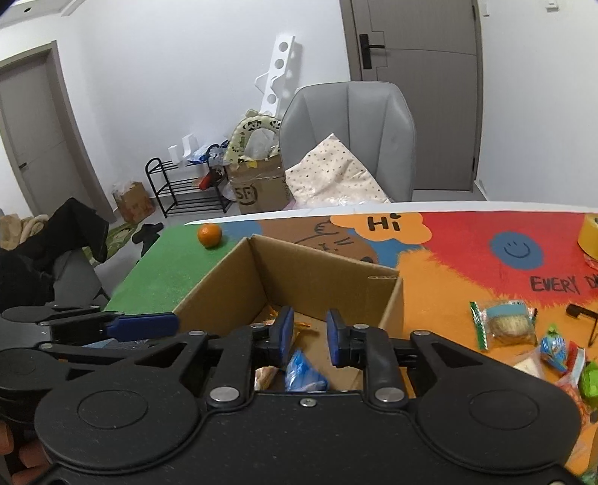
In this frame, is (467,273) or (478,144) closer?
(467,273)

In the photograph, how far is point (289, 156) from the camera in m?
0.960

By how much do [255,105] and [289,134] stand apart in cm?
101.5

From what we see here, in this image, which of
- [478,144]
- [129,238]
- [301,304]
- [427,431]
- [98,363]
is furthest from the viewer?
[129,238]

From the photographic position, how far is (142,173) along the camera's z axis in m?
2.221

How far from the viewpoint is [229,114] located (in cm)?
180.4

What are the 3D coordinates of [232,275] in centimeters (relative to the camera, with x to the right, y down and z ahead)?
(-6.5, 3.2, 27.1)

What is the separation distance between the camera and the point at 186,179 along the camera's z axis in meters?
2.170

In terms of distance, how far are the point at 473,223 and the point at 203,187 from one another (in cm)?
187.8

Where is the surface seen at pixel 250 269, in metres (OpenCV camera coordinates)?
(-0.051, 0.028, 0.295)

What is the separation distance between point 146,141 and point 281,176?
129.0 centimetres

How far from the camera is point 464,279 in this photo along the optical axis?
31.6 cm

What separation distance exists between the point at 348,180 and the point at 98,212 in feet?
8.690

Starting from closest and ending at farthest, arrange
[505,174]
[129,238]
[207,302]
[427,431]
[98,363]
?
[427,431]
[98,363]
[207,302]
[505,174]
[129,238]

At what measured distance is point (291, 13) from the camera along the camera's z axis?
1322 mm

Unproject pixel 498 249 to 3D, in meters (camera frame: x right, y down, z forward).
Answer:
(0.296, 0.009, 0.345)

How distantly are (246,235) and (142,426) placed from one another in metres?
0.448

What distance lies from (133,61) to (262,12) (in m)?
1.092

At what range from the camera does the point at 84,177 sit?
6.932 ft

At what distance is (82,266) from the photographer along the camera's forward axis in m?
1.272

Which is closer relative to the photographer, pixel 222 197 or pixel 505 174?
pixel 505 174

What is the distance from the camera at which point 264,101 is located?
1632mm

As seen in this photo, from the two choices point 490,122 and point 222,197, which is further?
point 222,197
